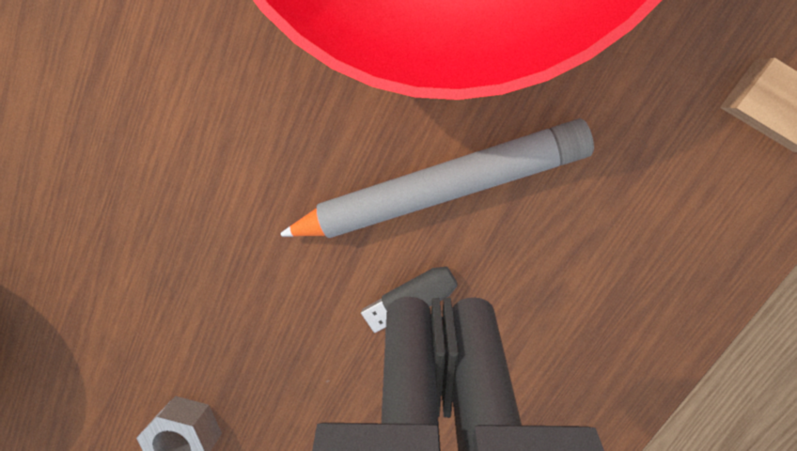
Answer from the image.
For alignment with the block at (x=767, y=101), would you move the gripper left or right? My answer: right.
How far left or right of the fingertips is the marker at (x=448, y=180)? About 0.4 inches right.
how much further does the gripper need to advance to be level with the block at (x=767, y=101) 3.4 inches more.
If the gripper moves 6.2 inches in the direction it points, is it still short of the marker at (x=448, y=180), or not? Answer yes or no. no
